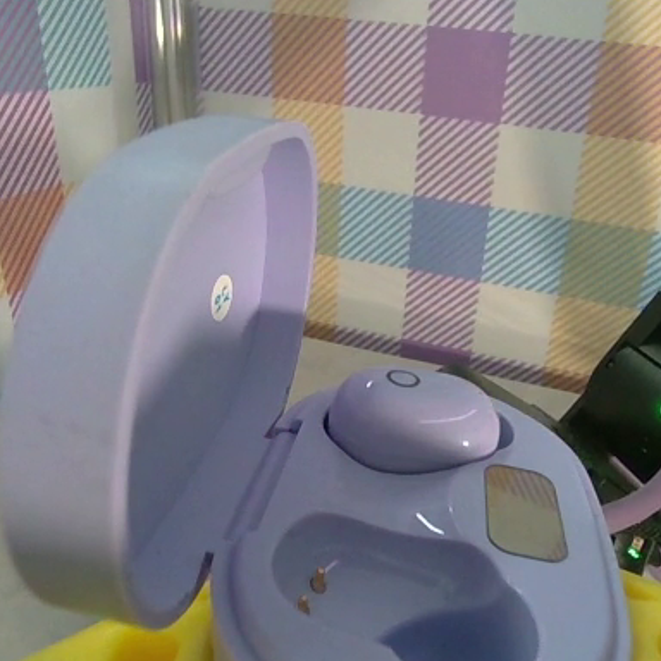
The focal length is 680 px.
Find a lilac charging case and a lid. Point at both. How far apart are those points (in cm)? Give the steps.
Lilac charging case: at (463, 625), depth: about 6.5 cm
Lid: at (107, 324), depth: about 4.7 cm
Difference in the image plane: about 3.8 cm
Depth difference = 6.5 - 4.7 = 1.8 cm
Distance = sqrt(difference in the image plane^2 + depth difference^2) = sqrt(3.8^2 + 1.8^2) = 4.2 cm
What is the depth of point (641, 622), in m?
0.067
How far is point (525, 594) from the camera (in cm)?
6.2
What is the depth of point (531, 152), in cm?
71.2
